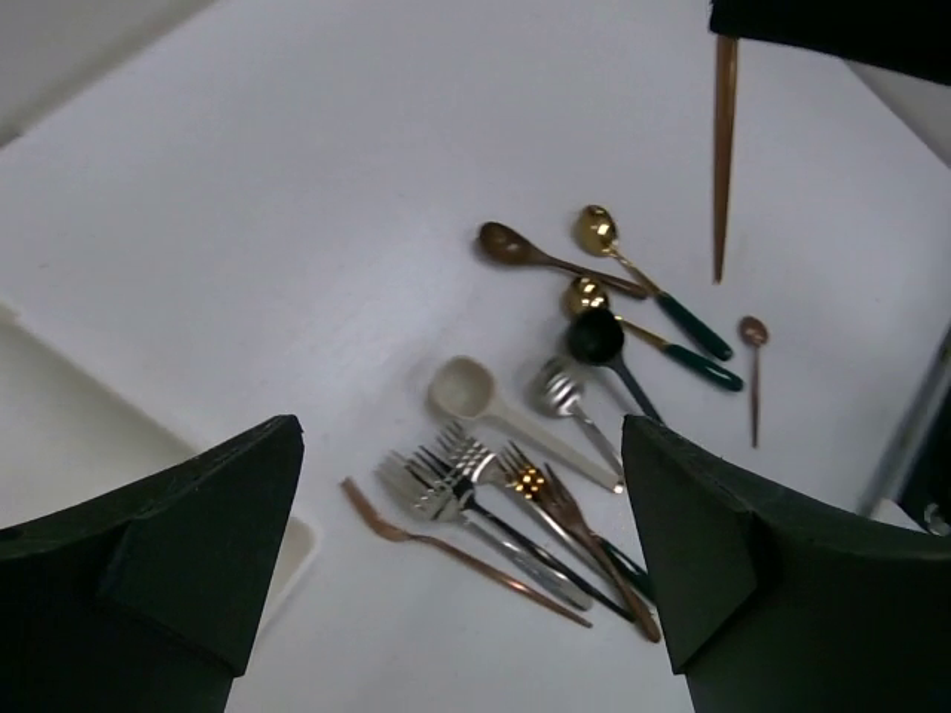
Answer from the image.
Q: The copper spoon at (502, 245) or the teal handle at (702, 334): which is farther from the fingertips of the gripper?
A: teal handle
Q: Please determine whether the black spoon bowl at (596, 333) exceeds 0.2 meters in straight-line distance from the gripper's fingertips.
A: yes
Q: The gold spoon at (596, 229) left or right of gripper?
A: right
